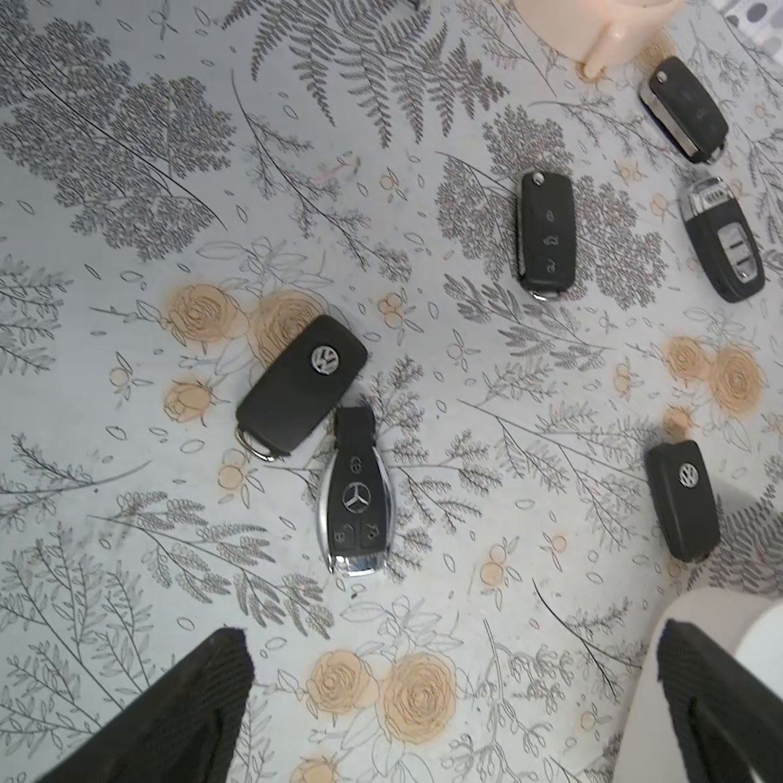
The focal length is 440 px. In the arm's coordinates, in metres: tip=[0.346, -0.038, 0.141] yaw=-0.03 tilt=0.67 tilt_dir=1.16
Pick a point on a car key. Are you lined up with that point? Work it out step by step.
Car key: pixel (354, 496)
Going straight down, the gripper lands at: (376, 546)
Gap right in the picture ~ -0.011 m
Gap up in the picture ~ 0.022 m
Picture right, in the arm's axes = (cos(yaw), sin(yaw)) = (cos(-0.03), sin(-0.03)) = (1.000, -0.030)
Picture up, in the arm's axes = (-sin(yaw), cos(yaw)) = (0.030, 1.000)
Move = gap right * picture right + gap up * picture up = -0.011 * (1.000, -0.030) + 0.022 * (0.030, 1.000) = (-0.010, 0.022) m
Target = tip + move = (0.346, -0.038) + (-0.010, 0.022) = (0.336, -0.016) m
Length of the move = sqrt((-0.010)**2 + 0.022**2) = 0.024 m
Lined up (within 0.02 m)? 0.024 >= 0.02, so no
